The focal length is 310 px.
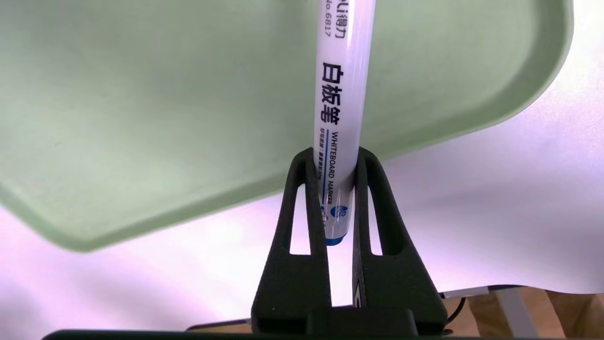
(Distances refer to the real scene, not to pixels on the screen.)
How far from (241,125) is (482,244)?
17.4 cm

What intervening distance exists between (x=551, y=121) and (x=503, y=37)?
2.04 inches

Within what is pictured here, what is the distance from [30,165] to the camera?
235 mm

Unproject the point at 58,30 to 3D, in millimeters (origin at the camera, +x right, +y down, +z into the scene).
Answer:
(-136, -78, 167)

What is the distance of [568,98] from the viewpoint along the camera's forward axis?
0.142 meters

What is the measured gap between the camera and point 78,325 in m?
0.409

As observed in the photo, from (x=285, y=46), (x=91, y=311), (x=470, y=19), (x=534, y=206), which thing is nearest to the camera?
(x=470, y=19)

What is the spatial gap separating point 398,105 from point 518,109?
0.056 m

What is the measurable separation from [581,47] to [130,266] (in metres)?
0.365

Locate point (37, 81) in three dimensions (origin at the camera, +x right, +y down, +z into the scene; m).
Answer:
(-0.167, -0.057, 0.189)

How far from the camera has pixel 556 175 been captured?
16.5 cm

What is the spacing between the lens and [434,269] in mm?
223

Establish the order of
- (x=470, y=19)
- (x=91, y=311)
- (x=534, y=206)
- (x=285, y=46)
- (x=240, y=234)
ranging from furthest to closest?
(x=91, y=311) → (x=240, y=234) → (x=534, y=206) → (x=285, y=46) → (x=470, y=19)

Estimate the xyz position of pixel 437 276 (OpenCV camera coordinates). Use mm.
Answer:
(99, 78, 227)

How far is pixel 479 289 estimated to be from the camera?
227mm

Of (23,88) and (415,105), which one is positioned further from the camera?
(23,88)

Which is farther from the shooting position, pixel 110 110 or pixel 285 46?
pixel 110 110

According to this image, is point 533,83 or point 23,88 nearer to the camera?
point 533,83

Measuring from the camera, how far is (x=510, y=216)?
0.607 feet

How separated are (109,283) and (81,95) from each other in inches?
8.94

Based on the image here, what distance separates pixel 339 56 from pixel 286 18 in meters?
0.064

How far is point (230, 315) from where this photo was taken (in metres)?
0.316

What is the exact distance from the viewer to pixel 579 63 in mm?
134
